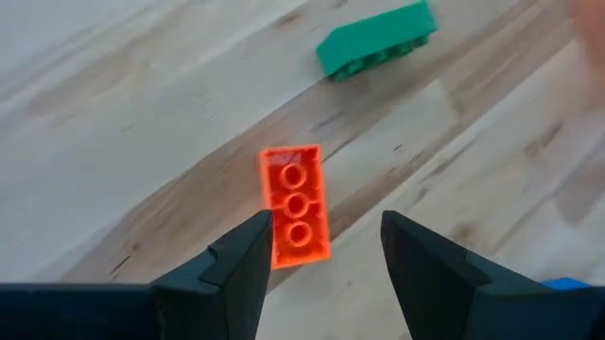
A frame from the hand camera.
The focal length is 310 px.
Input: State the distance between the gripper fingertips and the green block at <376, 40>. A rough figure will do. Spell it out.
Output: Twelve centimetres.
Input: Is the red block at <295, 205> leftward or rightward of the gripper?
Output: Left.
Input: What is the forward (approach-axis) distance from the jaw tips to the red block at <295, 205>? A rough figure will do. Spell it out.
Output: Six centimetres.
